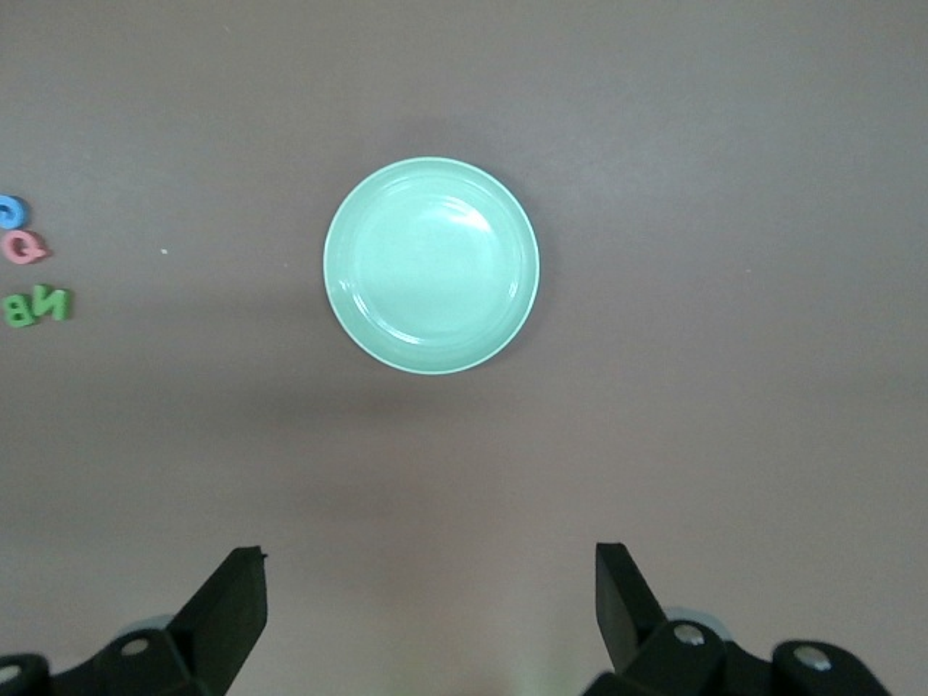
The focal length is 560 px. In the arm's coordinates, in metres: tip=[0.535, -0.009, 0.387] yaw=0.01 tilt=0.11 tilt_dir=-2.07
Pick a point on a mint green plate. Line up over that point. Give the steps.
Mint green plate: pixel (429, 260)
Where the gripper would land: (473, 328)
Error right in the image: about -0.041 m
Error up in the image: about 0.065 m
Image right, in the arm's axes = (cos(yaw), sin(yaw)) = (cos(0.01), sin(0.01)) = (1.000, 0.010)
Image up, in the arm's axes = (-sin(yaw), cos(yaw)) = (-0.010, 1.000)
Move = error right * image right + error up * image up = -0.041 * (1.000, 0.010) + 0.065 * (-0.010, 1.000) = (-0.042, 0.065) m
New position = tip + move = (0.535, -0.009) + (-0.042, 0.065) = (0.493, 0.056) m
Length of the move = sqrt((-0.042)^2 + 0.065^2) = 0.077 m
Lined up before the move (within 0.02 m)? 0.077 >= 0.02, so no
